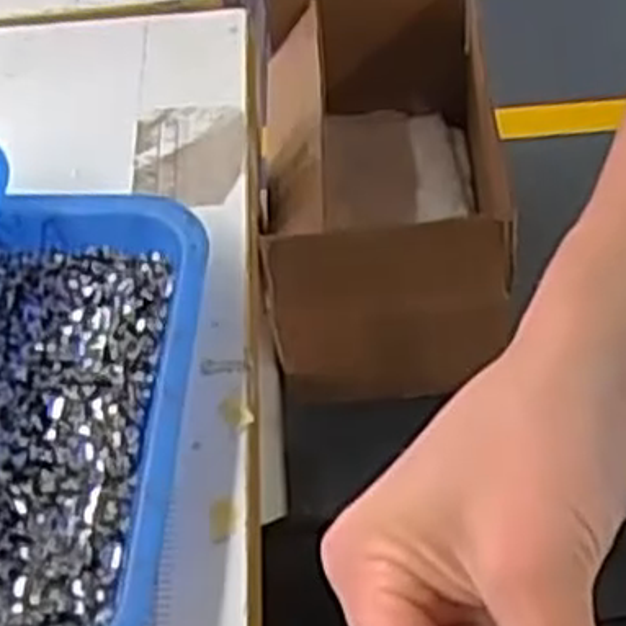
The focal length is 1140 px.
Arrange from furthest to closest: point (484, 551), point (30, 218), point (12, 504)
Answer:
point (30, 218)
point (12, 504)
point (484, 551)

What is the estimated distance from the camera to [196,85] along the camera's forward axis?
63.6 cm

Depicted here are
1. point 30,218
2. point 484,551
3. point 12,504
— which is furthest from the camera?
point 30,218

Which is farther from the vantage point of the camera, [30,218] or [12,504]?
[30,218]

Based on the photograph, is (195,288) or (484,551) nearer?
(484,551)

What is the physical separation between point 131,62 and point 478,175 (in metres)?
0.800

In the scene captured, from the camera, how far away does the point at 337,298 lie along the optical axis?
1115 millimetres

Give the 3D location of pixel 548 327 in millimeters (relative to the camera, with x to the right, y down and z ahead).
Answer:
(69, 4, 330)

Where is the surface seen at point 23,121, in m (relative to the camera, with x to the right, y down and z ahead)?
(-0.163, -0.109, 0.645)

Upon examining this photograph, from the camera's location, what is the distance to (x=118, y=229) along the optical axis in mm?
531

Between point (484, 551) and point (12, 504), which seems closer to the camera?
point (484, 551)

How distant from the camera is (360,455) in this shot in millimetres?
1323

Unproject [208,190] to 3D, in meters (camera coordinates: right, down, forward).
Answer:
(-0.052, -0.062, 0.573)

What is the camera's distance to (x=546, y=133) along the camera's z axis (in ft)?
4.844

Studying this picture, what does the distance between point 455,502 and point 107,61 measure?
416 mm

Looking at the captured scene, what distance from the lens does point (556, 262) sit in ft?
1.146

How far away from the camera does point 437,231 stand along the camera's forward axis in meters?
1.042

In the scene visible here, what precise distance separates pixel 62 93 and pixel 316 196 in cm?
56.5

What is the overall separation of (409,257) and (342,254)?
0.063 meters

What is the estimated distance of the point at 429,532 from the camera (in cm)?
30.4

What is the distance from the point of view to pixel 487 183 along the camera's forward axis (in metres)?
1.391

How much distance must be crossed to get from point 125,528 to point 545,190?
105.0 centimetres
